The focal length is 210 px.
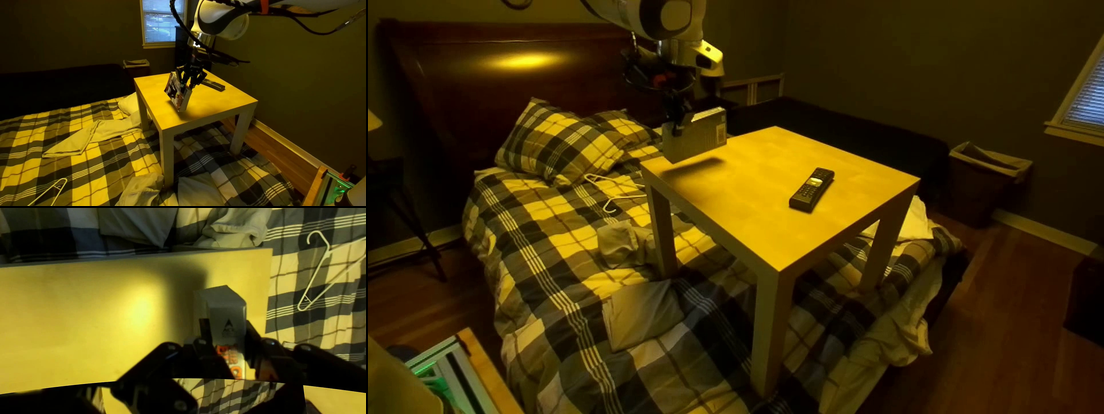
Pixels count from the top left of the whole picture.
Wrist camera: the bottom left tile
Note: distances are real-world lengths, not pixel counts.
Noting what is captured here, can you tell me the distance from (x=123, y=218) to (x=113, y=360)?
440 millimetres

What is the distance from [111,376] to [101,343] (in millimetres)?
51

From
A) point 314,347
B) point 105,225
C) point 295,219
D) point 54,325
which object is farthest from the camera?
point 295,219

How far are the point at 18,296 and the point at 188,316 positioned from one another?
0.192 m

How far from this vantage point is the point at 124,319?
25.9 cm

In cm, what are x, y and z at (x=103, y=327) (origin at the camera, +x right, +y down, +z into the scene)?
(-9.9, 1.9, 25.6)

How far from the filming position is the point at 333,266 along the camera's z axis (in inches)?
32.47

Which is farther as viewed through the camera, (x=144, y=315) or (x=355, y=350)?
(x=355, y=350)

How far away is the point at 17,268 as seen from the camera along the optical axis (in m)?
0.214

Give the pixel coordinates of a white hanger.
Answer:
(313, 279)

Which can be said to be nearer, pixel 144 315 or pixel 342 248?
pixel 144 315

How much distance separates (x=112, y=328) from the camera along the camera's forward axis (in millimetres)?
260

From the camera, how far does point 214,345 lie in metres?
0.154

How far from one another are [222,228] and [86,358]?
0.481m

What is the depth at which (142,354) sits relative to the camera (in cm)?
28.1

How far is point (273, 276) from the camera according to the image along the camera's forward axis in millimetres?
783

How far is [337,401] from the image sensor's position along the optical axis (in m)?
0.100

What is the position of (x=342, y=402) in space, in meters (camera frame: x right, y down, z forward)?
(0.074, 0.043, 0.099)
